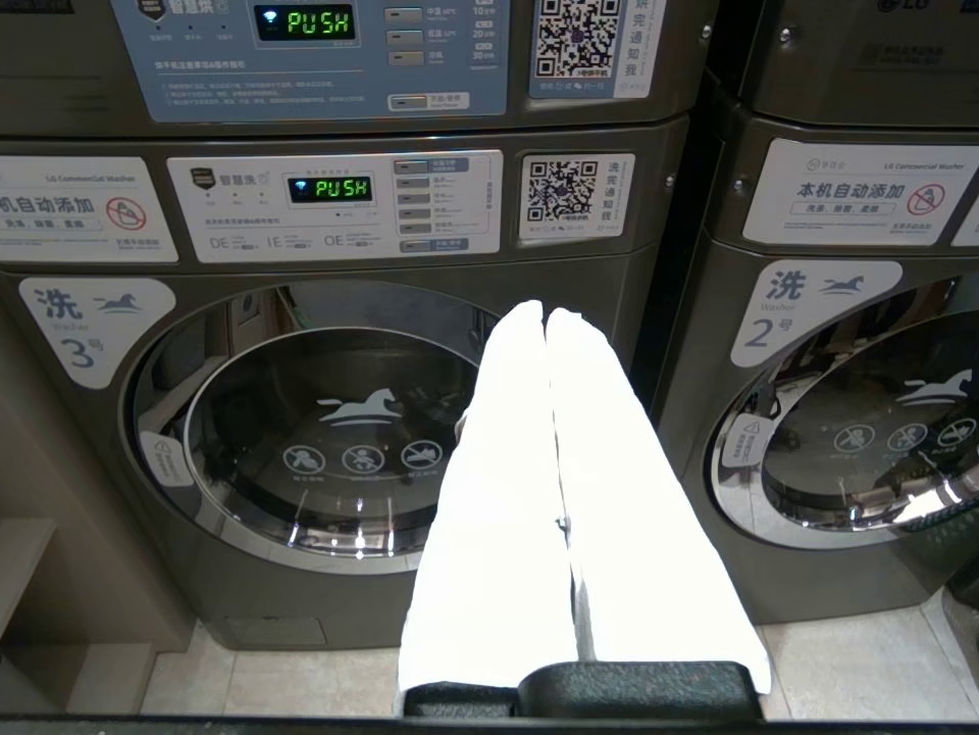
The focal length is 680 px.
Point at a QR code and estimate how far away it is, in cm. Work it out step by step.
Position in the image: (579, 49)
Edges: (537, 39), (615, 39)
Span in pixels = 615 - 537 = 78 px
Physical span ≈ 6.0 cm
Depth = focal length * physical span / span in pixels = 680 * 6.0 / 78 = 52.3 cm
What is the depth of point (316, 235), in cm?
60.7
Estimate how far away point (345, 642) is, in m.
1.199
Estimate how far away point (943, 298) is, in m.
0.726
